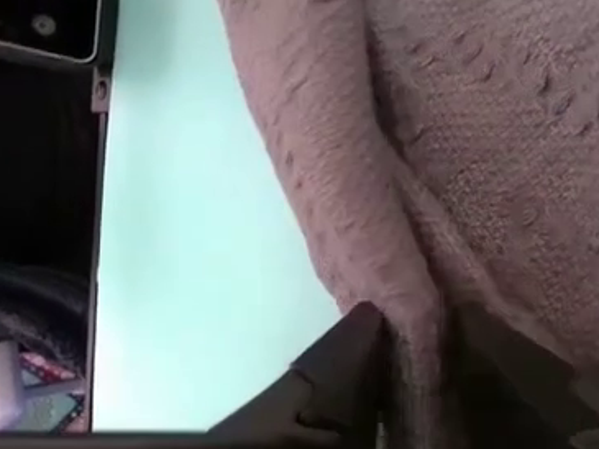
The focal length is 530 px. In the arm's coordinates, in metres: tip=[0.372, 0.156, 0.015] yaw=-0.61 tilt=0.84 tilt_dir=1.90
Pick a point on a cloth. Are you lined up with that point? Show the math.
Cloth: at (571, 117)
Where the gripper would land if lowered vertically: (464, 320)
Offset right in the image ≈ 0.031 m
Offset up in the image ≈ 0.040 m
Image right, in the arm's axes = (cos(yaw), sin(yaw)) = (cos(-0.61), sin(-0.61)) = (0.820, -0.573)
Image up, in the arm's axes = (-sin(yaw), cos(yaw)) = (0.573, 0.820)
Move = offset right × image right + offset up × image up = 0.031 × (0.820, -0.573) + 0.040 × (0.573, 0.820) = (0.048, 0.015) m
New position = tip + move = (0.372, 0.156) + (0.048, 0.015) = (0.420, 0.171) m
Length of the move = √(0.048² + 0.015²) = 0.050 m
Lined up (within 0.02 m)? 0.050 ≥ 0.02, so no
